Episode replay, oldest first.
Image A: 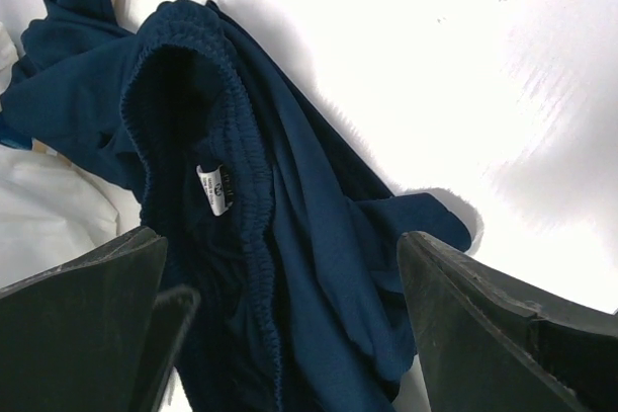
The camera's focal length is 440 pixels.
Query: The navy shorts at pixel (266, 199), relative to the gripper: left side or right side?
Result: Left.
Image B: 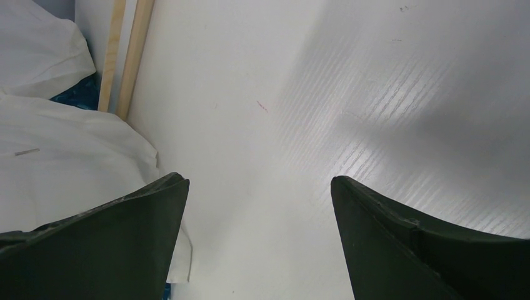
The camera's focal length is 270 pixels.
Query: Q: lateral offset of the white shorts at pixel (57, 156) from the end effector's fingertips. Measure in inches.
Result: 9.4 inches to the left.
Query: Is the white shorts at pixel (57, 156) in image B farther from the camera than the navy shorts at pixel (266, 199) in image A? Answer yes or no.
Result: Yes.
